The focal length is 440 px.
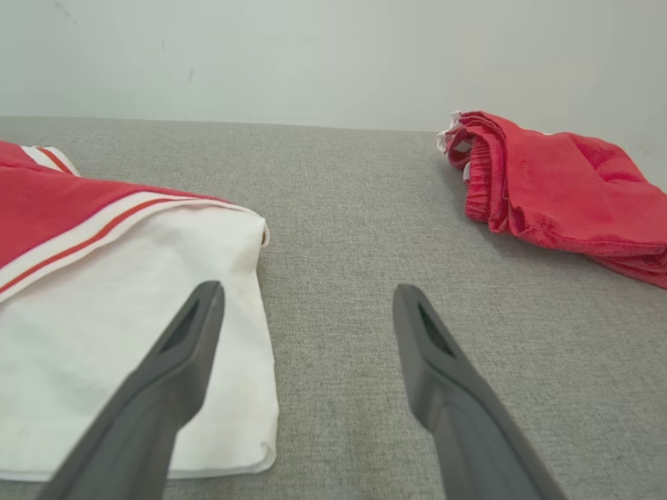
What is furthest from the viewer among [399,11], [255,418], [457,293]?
[399,11]

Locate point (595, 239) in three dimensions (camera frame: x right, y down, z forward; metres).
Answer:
(0.145, -0.006, 0.244)

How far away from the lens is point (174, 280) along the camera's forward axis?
17.4 centimetres

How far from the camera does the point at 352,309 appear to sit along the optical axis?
0.211 m

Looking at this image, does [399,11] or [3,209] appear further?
[399,11]

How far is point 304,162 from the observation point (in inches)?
12.74

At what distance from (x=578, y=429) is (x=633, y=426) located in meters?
0.026

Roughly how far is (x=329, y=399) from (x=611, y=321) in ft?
0.518

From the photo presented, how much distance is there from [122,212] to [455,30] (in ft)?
1.740

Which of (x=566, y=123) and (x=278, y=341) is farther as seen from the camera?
(x=566, y=123)

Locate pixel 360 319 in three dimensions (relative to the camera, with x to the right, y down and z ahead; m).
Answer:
(0.013, 0.033, 0.207)

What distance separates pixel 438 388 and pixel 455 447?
0.010m

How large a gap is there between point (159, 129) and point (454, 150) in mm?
241

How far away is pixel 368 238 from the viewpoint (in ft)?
0.837

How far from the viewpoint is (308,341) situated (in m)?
0.194

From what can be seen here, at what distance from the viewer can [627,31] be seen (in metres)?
0.580

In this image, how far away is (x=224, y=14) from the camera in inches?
20.32

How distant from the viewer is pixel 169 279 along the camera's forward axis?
0.571ft

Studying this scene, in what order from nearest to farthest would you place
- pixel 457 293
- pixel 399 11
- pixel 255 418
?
pixel 255 418, pixel 457 293, pixel 399 11

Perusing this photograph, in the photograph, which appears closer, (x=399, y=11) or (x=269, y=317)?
(x=269, y=317)

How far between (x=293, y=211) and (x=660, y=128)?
0.692m

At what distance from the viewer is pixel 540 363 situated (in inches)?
7.98

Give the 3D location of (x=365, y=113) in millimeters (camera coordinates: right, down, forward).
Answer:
(44, -194, 608)
